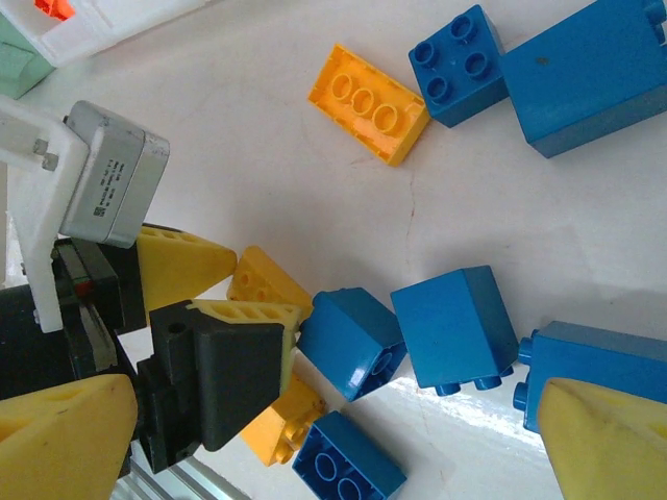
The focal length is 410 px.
(1) In the photo, compared with the yellow brick at x=276, y=432, is the four-studded blue brick at x=456, y=61 down or up?
A: down B: up
Solution: B: up
(2) Which way — left or right — should the gripper slide to line up with the yellow brick at x=276, y=432?
A: right B: left
Solution: B: left
(3) In the picture, is the four-studded blue brick at x=456, y=61 further left or further right than the yellow brick at x=276, y=432?
A: right B: left
Solution: A: right
